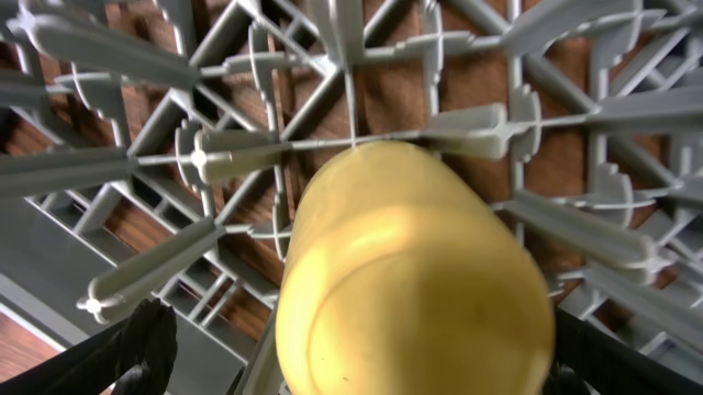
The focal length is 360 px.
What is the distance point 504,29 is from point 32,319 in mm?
221

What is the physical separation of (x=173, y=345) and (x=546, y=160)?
0.571 feet

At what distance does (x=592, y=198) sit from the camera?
0.516 feet

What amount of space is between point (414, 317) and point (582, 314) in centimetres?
14.9

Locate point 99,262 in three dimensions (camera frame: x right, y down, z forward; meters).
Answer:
(-0.124, 0.032, 0.173)

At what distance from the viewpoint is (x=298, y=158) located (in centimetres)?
17.9

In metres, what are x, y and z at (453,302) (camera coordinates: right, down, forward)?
(0.020, 0.020, 0.070)

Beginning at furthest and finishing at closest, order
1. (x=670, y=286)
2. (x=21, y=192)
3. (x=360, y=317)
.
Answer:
(x=670, y=286)
(x=21, y=192)
(x=360, y=317)

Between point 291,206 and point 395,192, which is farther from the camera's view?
point 291,206

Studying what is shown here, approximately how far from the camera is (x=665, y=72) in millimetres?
154

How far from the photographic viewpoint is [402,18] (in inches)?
6.37

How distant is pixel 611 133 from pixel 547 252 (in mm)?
64

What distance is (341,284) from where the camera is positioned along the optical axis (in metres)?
0.070

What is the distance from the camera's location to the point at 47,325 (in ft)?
0.445

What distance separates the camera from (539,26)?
0.124 m

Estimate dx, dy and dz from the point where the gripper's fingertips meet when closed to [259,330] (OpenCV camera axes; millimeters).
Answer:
(-51, 41, 105)

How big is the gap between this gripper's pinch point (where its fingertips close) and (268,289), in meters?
0.101

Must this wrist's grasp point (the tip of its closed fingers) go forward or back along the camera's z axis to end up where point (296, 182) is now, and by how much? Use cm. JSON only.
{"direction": "forward", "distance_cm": 8.6}

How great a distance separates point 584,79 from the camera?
164 mm

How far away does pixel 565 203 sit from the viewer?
162 mm

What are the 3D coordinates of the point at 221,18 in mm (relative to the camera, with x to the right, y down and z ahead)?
(-57, -79, 154)

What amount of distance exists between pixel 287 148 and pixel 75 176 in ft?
0.269

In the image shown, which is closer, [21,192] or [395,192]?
[395,192]

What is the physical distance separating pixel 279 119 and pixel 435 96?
0.075 metres

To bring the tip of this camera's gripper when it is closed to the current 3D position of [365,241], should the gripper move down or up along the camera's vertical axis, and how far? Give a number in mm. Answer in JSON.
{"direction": "up", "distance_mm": 25}

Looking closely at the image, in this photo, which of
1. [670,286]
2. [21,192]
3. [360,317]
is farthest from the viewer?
[670,286]

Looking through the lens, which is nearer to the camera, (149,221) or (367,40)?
(367,40)
